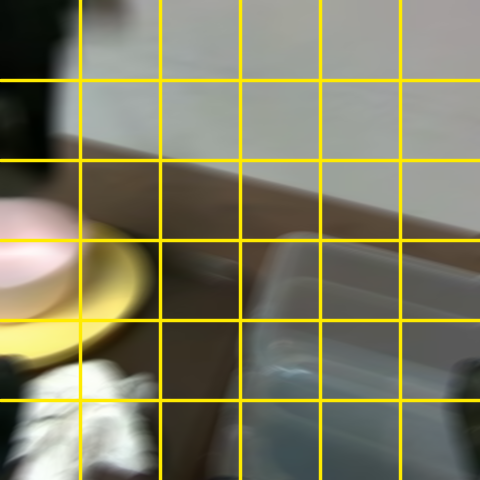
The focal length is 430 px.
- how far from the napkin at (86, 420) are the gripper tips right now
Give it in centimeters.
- 16.9 cm
